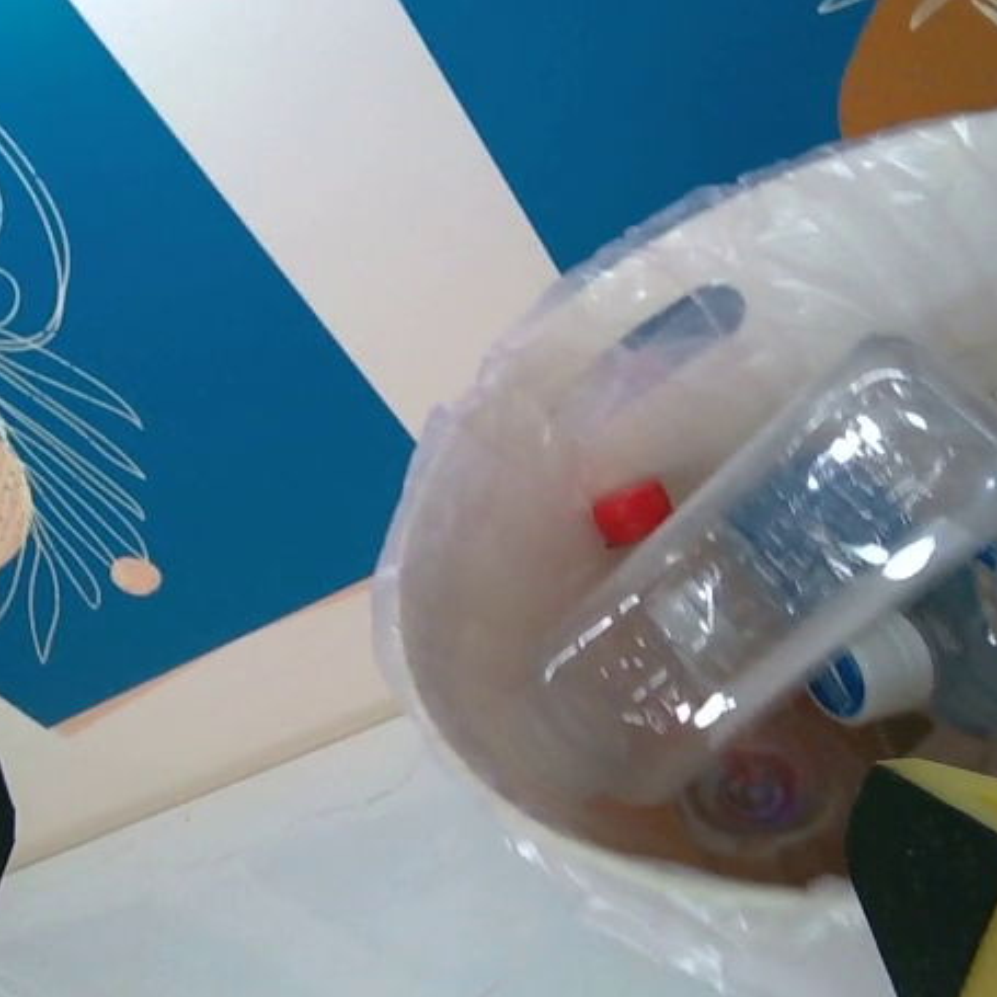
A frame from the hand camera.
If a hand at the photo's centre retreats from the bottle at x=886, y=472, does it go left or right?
left
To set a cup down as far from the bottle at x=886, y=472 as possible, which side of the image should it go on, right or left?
left
